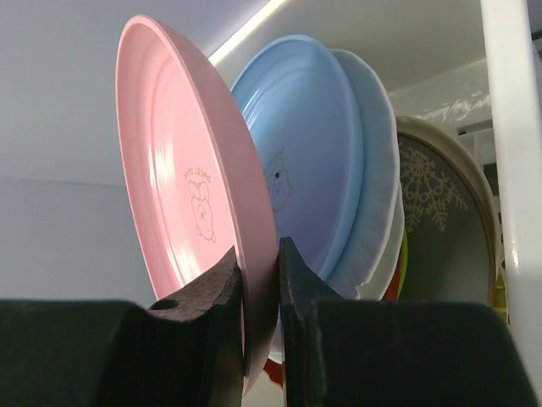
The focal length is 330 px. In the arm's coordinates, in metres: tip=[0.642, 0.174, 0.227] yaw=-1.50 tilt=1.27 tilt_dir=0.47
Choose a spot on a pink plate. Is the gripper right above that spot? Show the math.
Pink plate: at (200, 203)
Where the gripper would land: (327, 246)
Error right in the image ~ -0.062 m
Error up in the image ~ 0.027 m
Image right, in the arm's axes = (cos(yaw), sin(yaw)) = (cos(-1.50), sin(-1.50)) = (0.071, -0.997)
Image up, in the arm's axes = (-sin(yaw), cos(yaw)) = (0.997, 0.071)
Move = error right * image right + error up * image up = -0.062 * (0.071, -0.997) + 0.027 * (0.997, 0.071) = (0.023, 0.064) m
New position = tip + move = (0.642, 0.174) + (0.023, 0.064) = (0.665, 0.238) m
Length of the move = sqrt(0.023**2 + 0.064**2) = 0.068 m
Lined up (within 0.02 m)? 0.068 >= 0.02, so no
